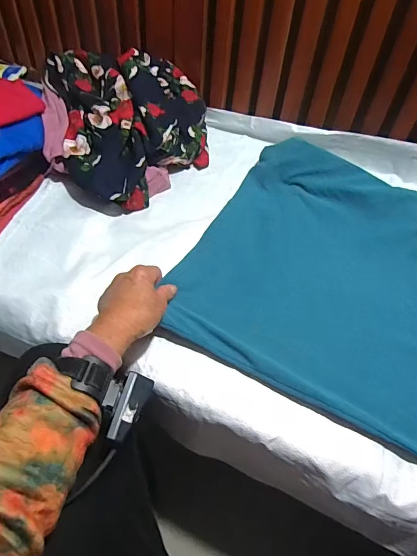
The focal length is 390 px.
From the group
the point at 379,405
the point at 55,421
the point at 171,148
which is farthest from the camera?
the point at 171,148

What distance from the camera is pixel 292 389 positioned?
464mm

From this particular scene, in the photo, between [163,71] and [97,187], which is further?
[163,71]

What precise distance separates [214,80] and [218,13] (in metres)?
0.10

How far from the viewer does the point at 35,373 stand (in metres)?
0.34

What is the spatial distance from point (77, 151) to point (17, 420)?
0.42 m

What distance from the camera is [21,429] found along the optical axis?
0.32 m

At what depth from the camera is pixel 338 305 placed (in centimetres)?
53.5

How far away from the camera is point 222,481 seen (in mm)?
817

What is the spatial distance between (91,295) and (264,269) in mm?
244

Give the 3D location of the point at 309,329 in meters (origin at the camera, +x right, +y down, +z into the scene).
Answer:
(0.133, 0.067, 0.510)

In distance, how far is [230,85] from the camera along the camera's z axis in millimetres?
674

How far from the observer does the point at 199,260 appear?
55.1 centimetres

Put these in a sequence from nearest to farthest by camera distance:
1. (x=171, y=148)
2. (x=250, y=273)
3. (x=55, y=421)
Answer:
(x=55, y=421), (x=250, y=273), (x=171, y=148)

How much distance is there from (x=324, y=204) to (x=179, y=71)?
335 mm

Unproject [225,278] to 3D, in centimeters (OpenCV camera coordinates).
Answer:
(2.3, 0.0, 54.1)

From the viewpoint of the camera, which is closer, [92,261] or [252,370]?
[252,370]

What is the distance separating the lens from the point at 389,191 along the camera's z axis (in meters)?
0.59

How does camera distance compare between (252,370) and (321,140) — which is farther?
(321,140)

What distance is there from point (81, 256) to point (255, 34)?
432 millimetres

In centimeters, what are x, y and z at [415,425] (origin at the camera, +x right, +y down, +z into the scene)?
(23.4, 16.7, 44.1)

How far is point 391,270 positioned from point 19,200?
573 millimetres

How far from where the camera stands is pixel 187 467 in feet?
2.65
